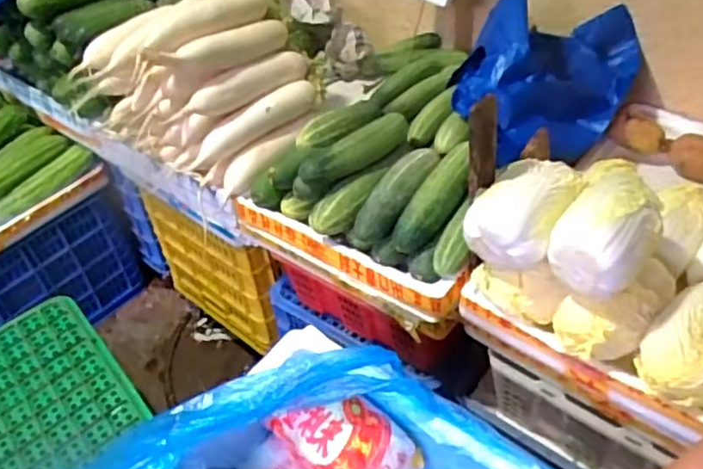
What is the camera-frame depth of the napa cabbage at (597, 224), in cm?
77.6
